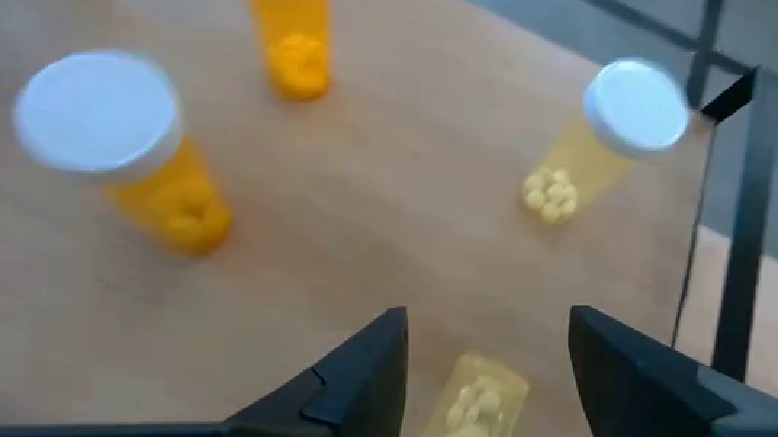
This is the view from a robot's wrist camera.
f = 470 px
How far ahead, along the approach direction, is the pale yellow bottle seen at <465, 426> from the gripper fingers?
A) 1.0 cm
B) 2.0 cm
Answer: B) 2.0 cm
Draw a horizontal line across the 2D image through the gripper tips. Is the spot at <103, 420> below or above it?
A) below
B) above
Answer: A) below
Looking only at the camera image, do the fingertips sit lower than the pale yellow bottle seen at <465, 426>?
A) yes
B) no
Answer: B) no
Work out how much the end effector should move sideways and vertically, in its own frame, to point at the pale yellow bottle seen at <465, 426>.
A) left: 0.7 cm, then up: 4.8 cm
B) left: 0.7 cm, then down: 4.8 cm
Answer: B) left: 0.7 cm, then down: 4.8 cm
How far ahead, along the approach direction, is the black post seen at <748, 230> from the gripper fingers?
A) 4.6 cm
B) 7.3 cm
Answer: A) 4.6 cm
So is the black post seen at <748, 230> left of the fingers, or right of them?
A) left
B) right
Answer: B) right
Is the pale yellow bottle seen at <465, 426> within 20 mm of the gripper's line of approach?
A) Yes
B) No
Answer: B) No
